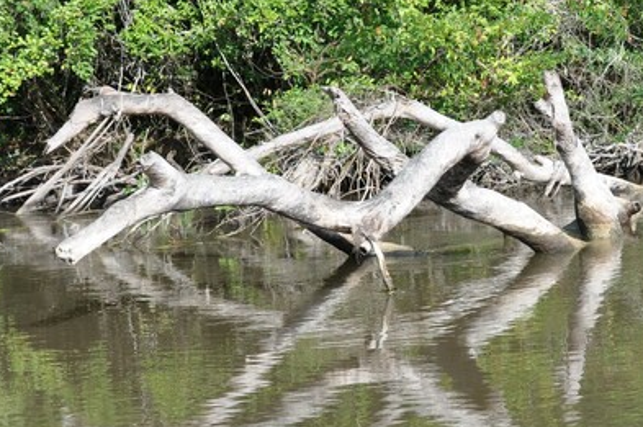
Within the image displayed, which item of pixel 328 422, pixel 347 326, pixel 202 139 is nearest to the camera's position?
pixel 328 422

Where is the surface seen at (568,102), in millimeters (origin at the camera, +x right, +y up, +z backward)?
(2956, 1328, -17613)

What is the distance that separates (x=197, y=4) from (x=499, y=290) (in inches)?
300

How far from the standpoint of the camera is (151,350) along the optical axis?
10.1 m

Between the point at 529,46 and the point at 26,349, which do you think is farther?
the point at 529,46

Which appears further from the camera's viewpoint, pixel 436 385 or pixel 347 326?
pixel 347 326

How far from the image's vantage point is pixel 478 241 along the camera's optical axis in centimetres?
1432

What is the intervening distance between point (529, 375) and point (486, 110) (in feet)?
26.0

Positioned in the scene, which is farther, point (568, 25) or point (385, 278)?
point (568, 25)

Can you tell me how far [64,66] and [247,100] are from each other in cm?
278

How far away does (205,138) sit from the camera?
43.2 ft

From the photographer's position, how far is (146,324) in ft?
36.4

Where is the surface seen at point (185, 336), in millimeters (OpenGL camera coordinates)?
(-937, -849, -10547)

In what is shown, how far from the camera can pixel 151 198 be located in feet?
34.3

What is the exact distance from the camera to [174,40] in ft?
57.0

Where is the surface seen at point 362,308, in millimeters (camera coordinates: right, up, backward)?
(306, -701, -11090)

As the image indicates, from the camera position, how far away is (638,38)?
18.1 m

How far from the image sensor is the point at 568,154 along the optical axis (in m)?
13.8

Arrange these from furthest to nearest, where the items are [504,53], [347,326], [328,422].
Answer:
[504,53] > [347,326] > [328,422]

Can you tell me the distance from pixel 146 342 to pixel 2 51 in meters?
7.82

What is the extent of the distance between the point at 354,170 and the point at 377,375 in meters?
7.12

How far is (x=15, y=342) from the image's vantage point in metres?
10.8

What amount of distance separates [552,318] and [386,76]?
6.70 meters
